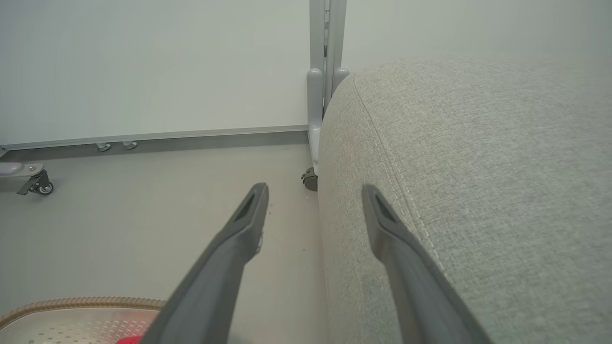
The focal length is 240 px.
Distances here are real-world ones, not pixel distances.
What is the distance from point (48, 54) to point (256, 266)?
67.4cm

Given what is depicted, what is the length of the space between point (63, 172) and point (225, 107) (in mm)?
537

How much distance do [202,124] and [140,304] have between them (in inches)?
19.32

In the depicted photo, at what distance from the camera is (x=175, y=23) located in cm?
49.0

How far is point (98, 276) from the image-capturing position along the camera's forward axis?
0.448m

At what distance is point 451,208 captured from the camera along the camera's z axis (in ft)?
0.455

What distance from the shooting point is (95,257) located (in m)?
0.478

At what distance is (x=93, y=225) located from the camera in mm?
535

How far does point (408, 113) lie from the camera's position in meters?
0.211

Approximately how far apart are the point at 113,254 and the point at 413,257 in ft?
2.033

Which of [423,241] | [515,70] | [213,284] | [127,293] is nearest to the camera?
[213,284]

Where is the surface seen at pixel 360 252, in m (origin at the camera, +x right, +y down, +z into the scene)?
(0.041, 0.060, 0.174)

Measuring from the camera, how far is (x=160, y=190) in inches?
24.00

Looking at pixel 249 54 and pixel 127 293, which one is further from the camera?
pixel 249 54

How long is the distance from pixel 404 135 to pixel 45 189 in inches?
34.54

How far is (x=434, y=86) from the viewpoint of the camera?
22.8 cm

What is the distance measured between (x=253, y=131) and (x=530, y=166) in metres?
0.629

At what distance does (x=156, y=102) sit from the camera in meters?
0.606

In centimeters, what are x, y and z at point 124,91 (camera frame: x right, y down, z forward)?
(-45.6, -20.4, 57.7)

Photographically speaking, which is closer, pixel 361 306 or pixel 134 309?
pixel 361 306

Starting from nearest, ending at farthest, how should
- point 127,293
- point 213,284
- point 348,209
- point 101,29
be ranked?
point 213,284 < point 348,209 < point 127,293 < point 101,29

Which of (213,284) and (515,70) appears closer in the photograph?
(213,284)

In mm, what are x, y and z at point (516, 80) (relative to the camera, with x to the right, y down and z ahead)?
(200, -86, 214)
